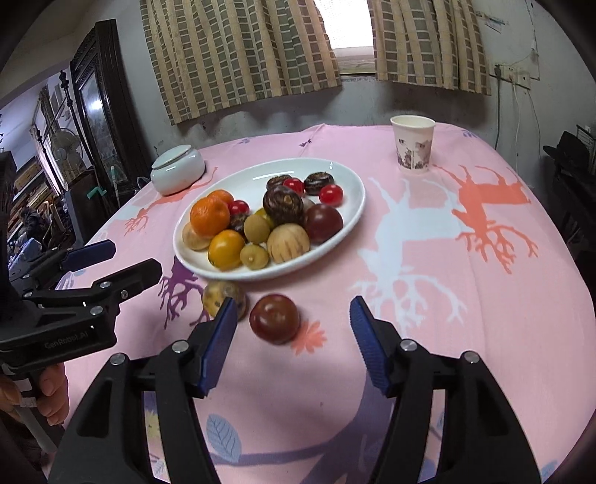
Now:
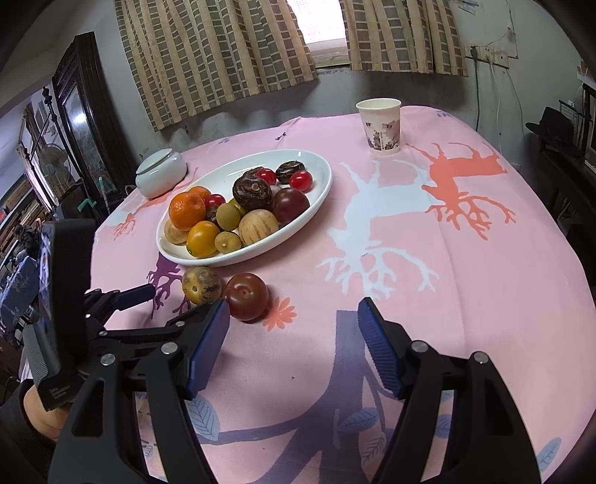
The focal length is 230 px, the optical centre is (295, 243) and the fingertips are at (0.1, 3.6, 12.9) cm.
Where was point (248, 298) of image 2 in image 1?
[280, 321]
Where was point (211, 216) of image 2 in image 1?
[236, 225]
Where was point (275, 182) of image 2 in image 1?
[303, 193]
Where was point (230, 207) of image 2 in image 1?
[259, 218]
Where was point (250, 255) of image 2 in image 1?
[280, 274]
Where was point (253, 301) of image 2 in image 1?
[284, 325]
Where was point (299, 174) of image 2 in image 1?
[329, 187]
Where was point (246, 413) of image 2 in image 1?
[270, 436]
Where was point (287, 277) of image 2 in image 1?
[317, 299]
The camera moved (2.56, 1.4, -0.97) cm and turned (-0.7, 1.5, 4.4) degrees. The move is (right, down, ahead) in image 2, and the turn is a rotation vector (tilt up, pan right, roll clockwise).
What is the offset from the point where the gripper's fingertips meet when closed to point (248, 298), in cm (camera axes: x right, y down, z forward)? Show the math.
In image 1: (280, 321)
Lens distortion: small
Without the rotation = (280, 321) rotated by (0.7, -1.5, -4.4) degrees = (280, 319)
Shift in x = 280 - 248 = 32 px
Pixels from centre = 280 - 295 = -15 px
Depth = (focal length * move right - pixels from centre * move ahead) / shift = (230 * 2.56 - (-15) * (-0.97)) / 32 = (588.8 - 14.55) / 32 = 574.25 / 32 = 17.9 cm
Right of the camera = (x - centre x) * depth / focal length = (248 - 295) * 17.9 / 230 = -3.7 cm
Down from the camera = (y - centre y) * depth / focal length = (298 - 243) * 17.9 / 230 = 4.3 cm
Offset = (right, down, depth) - fingertips = (-3.7, 4.3, 17.9) - (0.1, 3.6, 12.9) = (-3.8, 0.7, 5.0) cm
Is that point where the fingertips would close? no
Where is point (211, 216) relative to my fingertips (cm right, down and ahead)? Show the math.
In image 1: (236, 225)
Lens distortion: too large to triangulate
Depth by eye: about 26.5 cm
Right of the camera: about -10.1 cm
Down from the camera: about -3.2 cm
Offset = (right, down, depth) - fingertips = (-10.1, -3.2, 26.5) - (0.1, 3.6, 12.9) = (-10.2, -6.8, 13.6) cm
Is that point where the fingertips would close? no
